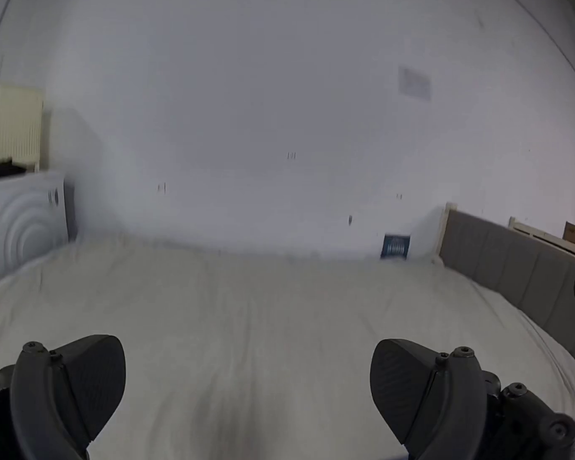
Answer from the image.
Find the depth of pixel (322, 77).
1.026 m
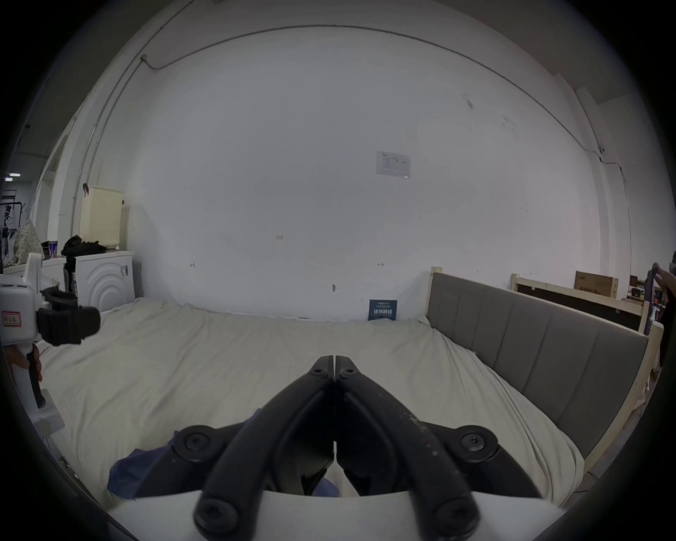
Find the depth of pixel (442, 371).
0.572 m
